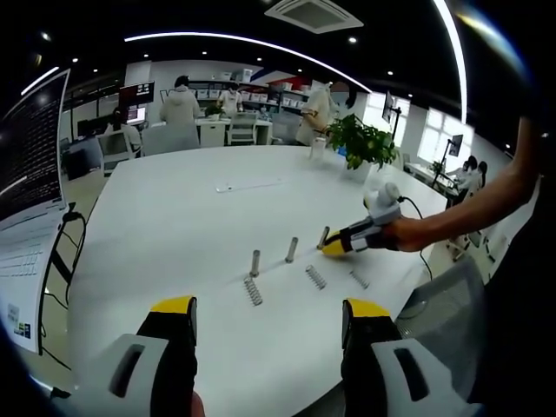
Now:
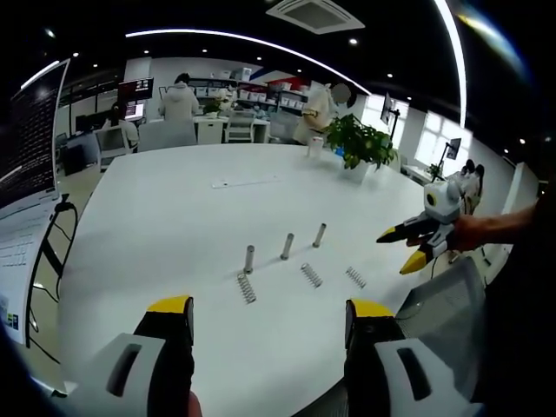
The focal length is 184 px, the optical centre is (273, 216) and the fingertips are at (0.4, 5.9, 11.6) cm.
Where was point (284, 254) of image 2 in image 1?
[289, 258]
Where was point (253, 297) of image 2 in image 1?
[260, 300]
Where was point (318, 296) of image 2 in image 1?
[322, 298]
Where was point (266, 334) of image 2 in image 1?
[271, 336]
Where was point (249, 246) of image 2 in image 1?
[255, 250]
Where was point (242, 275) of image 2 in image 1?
[249, 279]
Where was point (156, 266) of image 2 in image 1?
[162, 270]
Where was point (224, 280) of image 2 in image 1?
[230, 283]
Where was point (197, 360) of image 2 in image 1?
[201, 361]
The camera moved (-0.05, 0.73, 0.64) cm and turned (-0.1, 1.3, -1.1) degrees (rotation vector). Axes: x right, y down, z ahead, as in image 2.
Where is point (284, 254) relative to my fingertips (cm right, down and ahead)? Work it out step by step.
Match in image 1: (289, 258)
Lens distortion: small
With the camera's turn undone = (289, 258) rotated by (0.1, -1.3, 1.1) degrees = (284, 258)
Disparity in y = 258 − 254 = 4 px, too small to triangulate
Estimated depth ≈ 34.9 cm
Right of the camera ≈ 2.1 cm
Down from the camera ≈ 7.4 cm
From the fingertips = (right, down, depth) − fingertips = (2.1, 7.4, 34.9) − (0.4, 5.9, 11.6) = (1.7, 1.5, 23.3) cm
Between the fingers? no
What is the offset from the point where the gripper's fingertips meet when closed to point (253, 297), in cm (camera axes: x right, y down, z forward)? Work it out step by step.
Match in image 1: (260, 300)
Lens distortion: small
With the camera's turn undone = (260, 300) rotated by (0.1, -1.3, 1.1) degrees = (254, 299)
Disparity in y = 299 − 297 = 2 px, too small to triangulate
Estimated depth ≈ 27.1 cm
Right of the camera ≈ -3.1 cm
Down from the camera ≈ 12.8 cm
From the fingertips = (right, down, depth) − fingertips = (-3.1, 12.8, 27.1) − (0.4, 5.9, 11.6) = (-3.5, 6.9, 15.5) cm
Between the fingers? no
